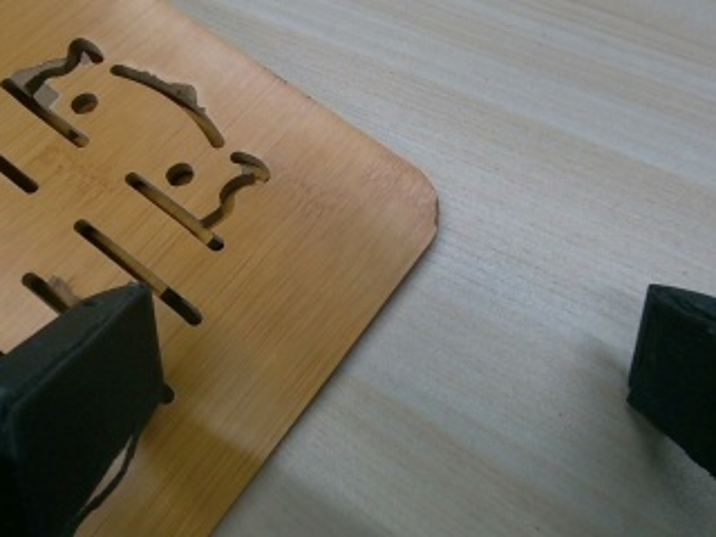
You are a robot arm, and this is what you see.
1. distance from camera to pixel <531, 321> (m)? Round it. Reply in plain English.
From the lens, pixel <531, 321> is about 0.11 metres away.
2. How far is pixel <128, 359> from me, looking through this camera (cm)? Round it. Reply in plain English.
Pixel <128, 359> has a depth from the camera of 7 centimetres.
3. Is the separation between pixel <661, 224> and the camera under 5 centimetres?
no
